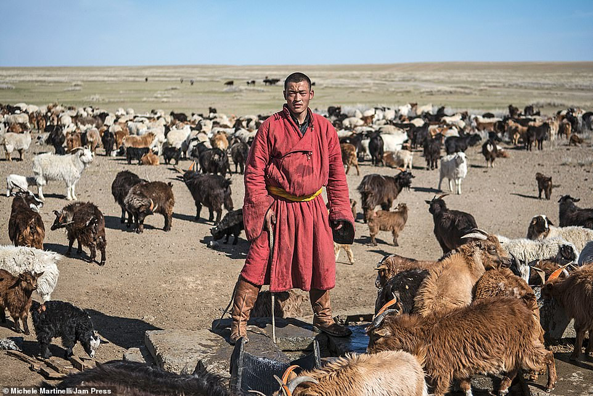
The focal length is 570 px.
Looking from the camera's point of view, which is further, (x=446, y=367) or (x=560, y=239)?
(x=560, y=239)

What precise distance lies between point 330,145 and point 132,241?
7.07m

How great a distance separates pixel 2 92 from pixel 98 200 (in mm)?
47742

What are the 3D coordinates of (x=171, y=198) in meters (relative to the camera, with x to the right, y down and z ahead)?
(-2.56, 0.01, 11.61)

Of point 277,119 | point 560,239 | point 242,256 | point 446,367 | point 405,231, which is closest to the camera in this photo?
point 446,367

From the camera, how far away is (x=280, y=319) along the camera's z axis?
5.54 m

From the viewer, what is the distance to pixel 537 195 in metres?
15.5

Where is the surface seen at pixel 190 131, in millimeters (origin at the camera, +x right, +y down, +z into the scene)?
(-4316, -2690, 22938)

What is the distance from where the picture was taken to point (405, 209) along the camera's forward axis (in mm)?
10977

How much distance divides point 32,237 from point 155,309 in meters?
2.63

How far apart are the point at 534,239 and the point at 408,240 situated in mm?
3038

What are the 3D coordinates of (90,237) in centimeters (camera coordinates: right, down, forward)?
(-334, 65, 919)

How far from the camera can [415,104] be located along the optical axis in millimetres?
40375

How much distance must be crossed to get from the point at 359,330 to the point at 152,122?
2262 centimetres

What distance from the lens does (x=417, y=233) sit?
39.1 feet

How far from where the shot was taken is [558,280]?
5266mm

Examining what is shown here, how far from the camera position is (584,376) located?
4703mm

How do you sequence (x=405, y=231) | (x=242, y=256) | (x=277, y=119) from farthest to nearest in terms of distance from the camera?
(x=405, y=231) > (x=242, y=256) > (x=277, y=119)

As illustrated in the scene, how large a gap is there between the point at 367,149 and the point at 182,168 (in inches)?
279

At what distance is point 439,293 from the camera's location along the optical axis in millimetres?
4590

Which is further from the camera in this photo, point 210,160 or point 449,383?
point 210,160

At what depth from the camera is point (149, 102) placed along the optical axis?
161ft

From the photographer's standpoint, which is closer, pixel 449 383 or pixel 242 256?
pixel 449 383
